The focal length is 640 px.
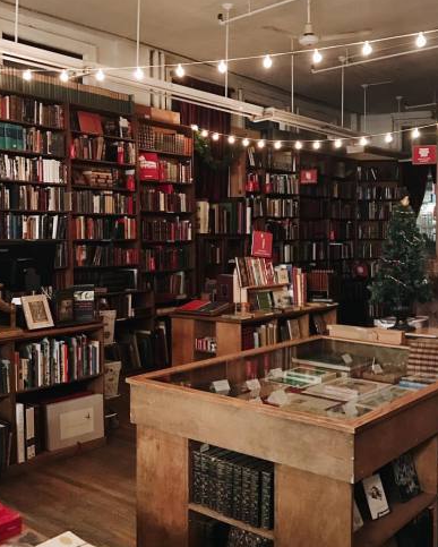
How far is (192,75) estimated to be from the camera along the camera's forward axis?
30.0 feet

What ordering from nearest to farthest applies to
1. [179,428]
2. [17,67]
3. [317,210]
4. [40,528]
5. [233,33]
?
[179,428], [40,528], [17,67], [233,33], [317,210]

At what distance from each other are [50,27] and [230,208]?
3298 mm

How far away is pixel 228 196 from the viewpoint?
368 inches

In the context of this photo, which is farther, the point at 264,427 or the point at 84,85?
the point at 84,85

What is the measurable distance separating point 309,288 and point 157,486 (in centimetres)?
734

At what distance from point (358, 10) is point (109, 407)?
16.5ft

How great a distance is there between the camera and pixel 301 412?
2480 millimetres

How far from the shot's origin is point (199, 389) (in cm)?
284

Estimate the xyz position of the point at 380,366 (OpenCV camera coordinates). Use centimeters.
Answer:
(90, 51, 350)

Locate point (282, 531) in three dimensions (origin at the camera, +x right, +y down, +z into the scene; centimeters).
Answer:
(24, 99, 241)

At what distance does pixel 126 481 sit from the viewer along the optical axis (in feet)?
14.1

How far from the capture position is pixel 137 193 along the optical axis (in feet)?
25.2

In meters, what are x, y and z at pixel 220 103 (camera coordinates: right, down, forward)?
(0.01, -1.78, 6.72)

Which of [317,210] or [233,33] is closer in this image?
[233,33]

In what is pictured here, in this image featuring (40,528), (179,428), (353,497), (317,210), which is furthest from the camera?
(317,210)

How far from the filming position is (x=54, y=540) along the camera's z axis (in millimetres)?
1903

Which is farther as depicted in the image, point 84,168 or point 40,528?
point 84,168

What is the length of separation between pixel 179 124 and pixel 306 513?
6.69m

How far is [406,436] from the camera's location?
2.61 meters

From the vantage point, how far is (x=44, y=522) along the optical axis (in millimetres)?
3678

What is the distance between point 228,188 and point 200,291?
1.62 meters

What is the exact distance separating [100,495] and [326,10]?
5.64m
